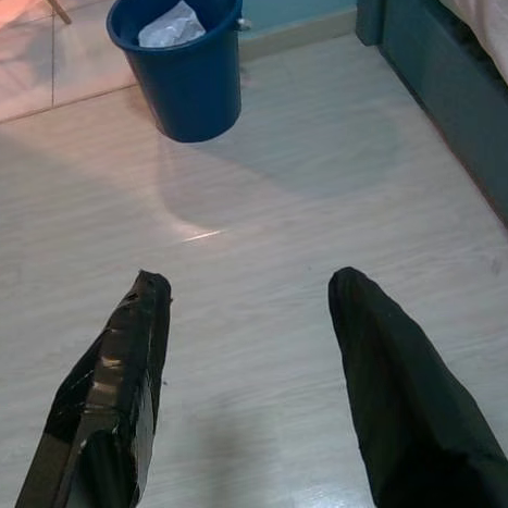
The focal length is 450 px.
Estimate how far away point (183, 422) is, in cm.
75.7
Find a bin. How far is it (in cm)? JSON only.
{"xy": [183, 61], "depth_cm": 88.3}
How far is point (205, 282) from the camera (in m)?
0.89
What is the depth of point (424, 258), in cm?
83.6
